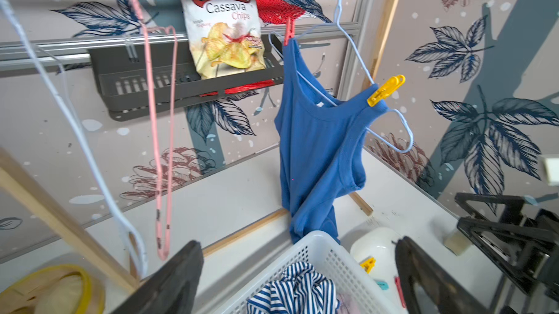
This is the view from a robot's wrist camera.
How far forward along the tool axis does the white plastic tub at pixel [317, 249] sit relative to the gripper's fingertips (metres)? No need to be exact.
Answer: 0.25
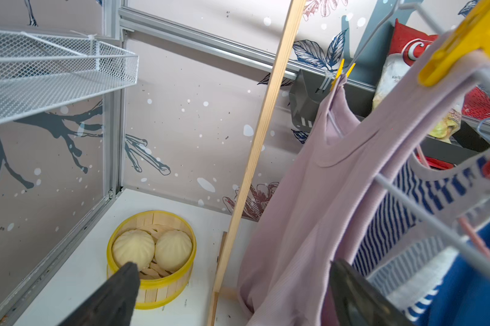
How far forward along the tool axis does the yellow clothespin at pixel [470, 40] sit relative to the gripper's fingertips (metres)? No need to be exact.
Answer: 0.04
